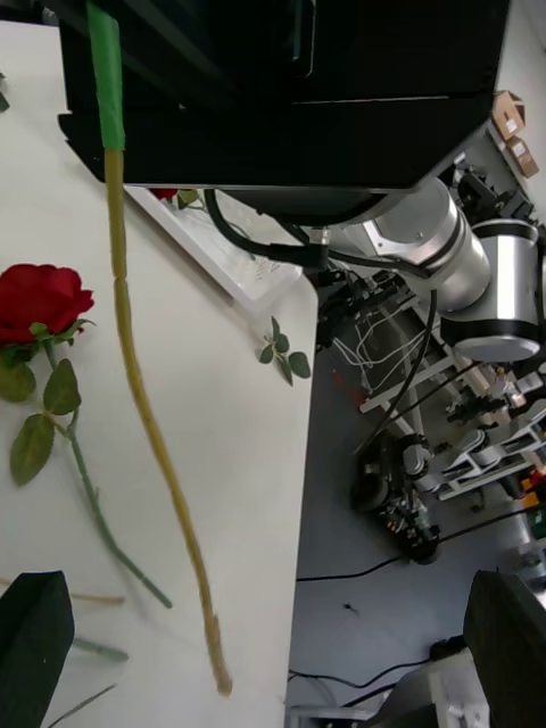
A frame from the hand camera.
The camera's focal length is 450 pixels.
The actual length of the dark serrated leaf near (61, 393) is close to 3.9 cm.
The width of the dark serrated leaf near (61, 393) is 2.5 cm.
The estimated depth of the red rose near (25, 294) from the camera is 35.7 cm.
